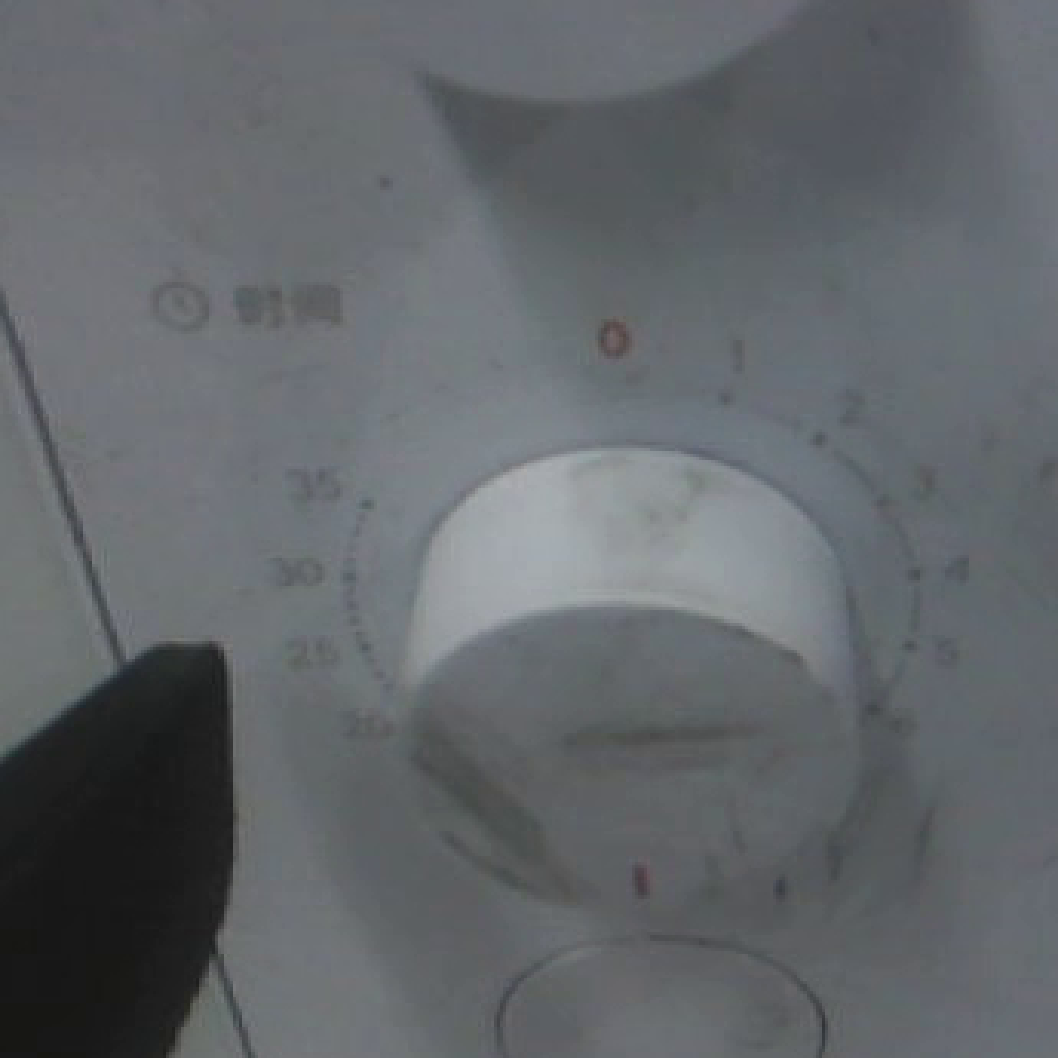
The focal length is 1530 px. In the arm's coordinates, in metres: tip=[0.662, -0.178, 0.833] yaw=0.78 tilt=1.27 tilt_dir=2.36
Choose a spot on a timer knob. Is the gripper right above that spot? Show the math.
Timer knob: at (633, 611)
Spot straight below the gripper: (676, 751)
Error right in the picture ≈ -0.003 m
Error up in the picture ≈ 0.001 m
Picture right, in the arm's axes = (cos(yaw), sin(yaw)) = (cos(0.78), sin(0.78)) = (0.711, 0.703)
Picture up, in the arm's axes = (-sin(yaw), cos(yaw)) = (-0.703, 0.711)
Move = error right × picture right + error up × picture up = -0.003 × (0.711, 0.703) + 0.001 × (-0.703, 0.711) = (-0.003, -0.001) m
New position = tip + move = (0.662, -0.178) + (-0.003, -0.001) = (0.659, -0.179) m
Distance to move = √((-0.003)² + (-0.001)²) = 0.003 m
Lined up (within 0.02 m)? 0.003 < 0.02, so yes
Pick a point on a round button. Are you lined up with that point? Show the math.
Round button: at (657, 1025)
Spot straight below the gripper: (676, 751)
Error right in the picture ≈ -0.002 m
Error up in the picture ≈ 0.012 m (as if seen from straight overhead; perspective puts the point's pixel below the landing spot)
Picture right, in the arm's axes = (cos(yaw), sin(yaw)) = (cos(0.78), sin(0.78)) = (0.711, 0.703)
Picture up, in the arm's axes = (-sin(yaw), cos(yaw)) = (-0.703, 0.711)
Move = error right × picture right + error up × picture up = -0.002 × (0.711, 0.703) + 0.012 × (-0.703, 0.711) = (-0.010, 0.007) m
New position = tip + move = (0.662, -0.178) + (-0.010, 0.007) = (0.652, -0.171) m
Distance to move = √((-0.010)² + 0.007²) = 0.012 m
Lined up (within 0.02 m)? 0.012 < 0.02, so yes
